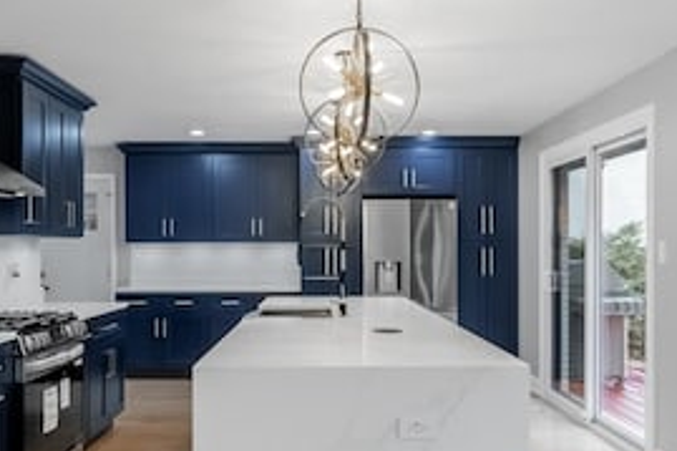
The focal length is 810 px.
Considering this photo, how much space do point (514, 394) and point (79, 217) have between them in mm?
3932

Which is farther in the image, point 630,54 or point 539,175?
point 539,175

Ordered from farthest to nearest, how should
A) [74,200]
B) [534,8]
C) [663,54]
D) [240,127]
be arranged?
[240,127], [74,200], [663,54], [534,8]

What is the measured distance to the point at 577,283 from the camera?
625 cm

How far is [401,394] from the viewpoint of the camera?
2.45 m

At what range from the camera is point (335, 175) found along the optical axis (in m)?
3.84

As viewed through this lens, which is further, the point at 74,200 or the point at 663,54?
the point at 74,200

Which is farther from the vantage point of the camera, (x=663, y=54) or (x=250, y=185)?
(x=250, y=185)

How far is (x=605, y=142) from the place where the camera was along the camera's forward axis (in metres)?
5.46

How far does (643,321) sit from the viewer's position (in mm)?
5021

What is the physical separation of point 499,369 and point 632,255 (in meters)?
3.19

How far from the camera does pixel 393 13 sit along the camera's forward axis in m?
3.70

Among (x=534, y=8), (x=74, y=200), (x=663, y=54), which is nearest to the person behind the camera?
(x=534, y=8)

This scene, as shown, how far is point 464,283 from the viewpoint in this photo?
290 inches

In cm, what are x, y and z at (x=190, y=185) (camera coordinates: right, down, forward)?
(-142, -38, 781)

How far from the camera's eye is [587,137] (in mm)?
5697

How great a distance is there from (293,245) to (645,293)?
3.94 meters

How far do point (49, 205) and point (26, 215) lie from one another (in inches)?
14.0

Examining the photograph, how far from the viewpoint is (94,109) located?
19.9 ft

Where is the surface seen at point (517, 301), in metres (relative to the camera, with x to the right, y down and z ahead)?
(1.63, 0.69, 7.36)

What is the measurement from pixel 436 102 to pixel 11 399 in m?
3.48

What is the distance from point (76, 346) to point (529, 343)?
4.24 metres

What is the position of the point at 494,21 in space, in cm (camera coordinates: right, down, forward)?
(73, -95, 383)
